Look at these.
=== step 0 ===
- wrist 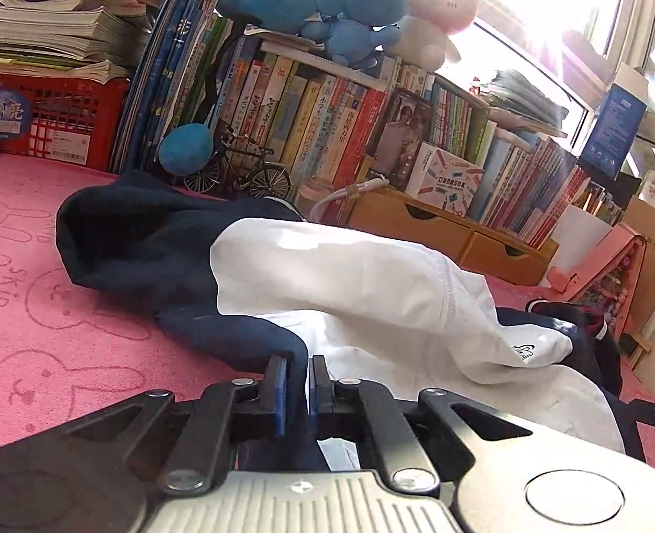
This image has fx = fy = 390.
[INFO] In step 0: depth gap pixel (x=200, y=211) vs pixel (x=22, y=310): 100 millimeters.
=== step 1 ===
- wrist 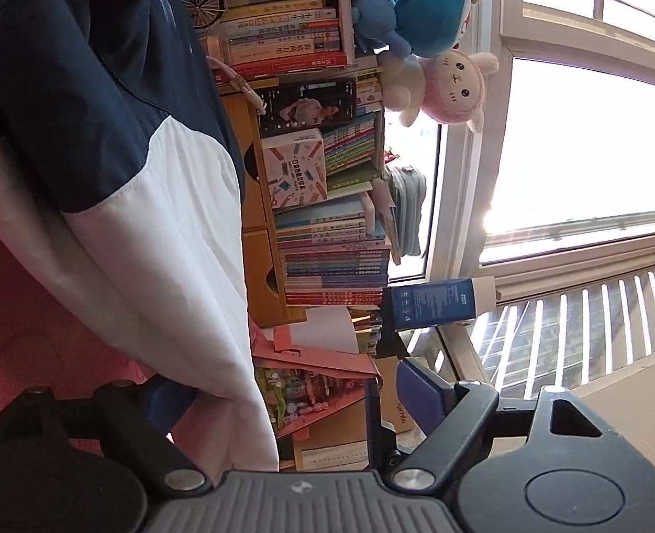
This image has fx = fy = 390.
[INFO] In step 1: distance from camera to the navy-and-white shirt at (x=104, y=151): 79 millimeters.
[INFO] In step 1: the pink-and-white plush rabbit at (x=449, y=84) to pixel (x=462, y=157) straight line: 251 millimeters.
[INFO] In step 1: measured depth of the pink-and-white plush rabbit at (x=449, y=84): 637 millimeters.
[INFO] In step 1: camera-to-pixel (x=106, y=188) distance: 81 millimeters.
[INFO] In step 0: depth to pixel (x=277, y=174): 582 millimeters.
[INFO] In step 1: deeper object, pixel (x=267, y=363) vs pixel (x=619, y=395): Pixel (x=619, y=395).
